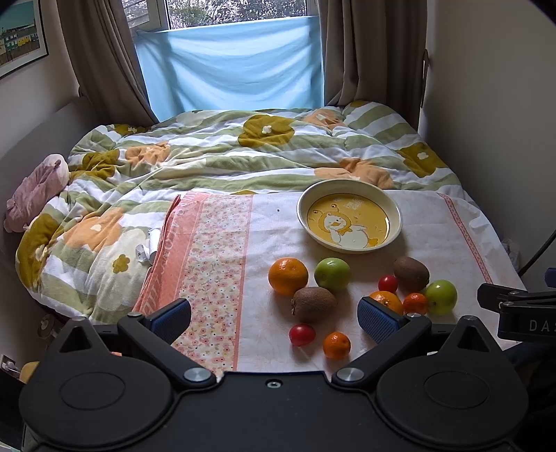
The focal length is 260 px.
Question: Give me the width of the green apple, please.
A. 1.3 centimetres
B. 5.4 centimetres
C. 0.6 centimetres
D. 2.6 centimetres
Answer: B

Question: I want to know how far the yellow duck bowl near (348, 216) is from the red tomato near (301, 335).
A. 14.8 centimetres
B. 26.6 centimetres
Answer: B

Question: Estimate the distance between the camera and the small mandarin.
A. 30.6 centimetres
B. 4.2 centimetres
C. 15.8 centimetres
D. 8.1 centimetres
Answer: A

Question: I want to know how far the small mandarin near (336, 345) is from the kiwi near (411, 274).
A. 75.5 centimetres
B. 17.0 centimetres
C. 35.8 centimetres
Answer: B

